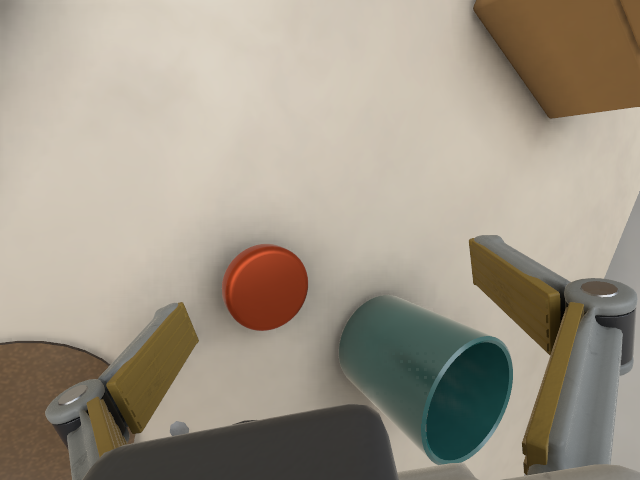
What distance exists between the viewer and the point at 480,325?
1.198 feet

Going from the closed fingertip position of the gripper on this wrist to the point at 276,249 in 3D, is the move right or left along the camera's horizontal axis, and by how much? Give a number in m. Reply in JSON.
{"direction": "left", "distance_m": 0.029}

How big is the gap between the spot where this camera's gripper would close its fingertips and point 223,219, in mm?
86

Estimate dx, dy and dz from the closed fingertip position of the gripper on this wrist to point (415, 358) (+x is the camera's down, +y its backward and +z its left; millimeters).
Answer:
(47, -36, -56)

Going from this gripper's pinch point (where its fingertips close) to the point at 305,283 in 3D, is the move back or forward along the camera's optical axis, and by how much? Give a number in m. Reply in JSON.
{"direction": "forward", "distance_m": 0.037}

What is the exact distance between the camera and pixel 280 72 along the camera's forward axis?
0.214m

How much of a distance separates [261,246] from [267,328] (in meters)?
0.049

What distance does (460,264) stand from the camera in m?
0.332

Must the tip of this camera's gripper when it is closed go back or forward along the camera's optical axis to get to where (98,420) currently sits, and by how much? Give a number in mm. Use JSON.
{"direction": "back", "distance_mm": 70}

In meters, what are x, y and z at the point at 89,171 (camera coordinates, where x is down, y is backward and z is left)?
(-0.036, -0.174, 0.120)

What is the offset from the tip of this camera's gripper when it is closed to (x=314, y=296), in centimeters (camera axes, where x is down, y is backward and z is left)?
(1.7, -8.4, 0.7)

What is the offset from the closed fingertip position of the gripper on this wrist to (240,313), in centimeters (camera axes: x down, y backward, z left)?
(1.5, -2.0, 4.8)

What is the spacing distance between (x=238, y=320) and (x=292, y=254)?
0.049m

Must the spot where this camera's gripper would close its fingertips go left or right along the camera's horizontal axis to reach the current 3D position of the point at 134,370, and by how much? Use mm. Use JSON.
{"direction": "left", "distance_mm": 74}

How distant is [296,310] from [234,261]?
0.161ft

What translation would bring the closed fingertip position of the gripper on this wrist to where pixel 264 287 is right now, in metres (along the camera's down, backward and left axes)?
(0.001, -0.024, 0.035)

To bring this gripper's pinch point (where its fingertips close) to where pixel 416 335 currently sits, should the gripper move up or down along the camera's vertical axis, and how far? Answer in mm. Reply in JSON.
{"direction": "down", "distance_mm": 36}

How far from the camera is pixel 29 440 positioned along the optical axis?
0.582ft

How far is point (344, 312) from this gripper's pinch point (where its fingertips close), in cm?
10.7

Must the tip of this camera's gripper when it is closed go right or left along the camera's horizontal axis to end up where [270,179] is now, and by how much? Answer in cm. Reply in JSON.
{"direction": "left", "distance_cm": 3.6}
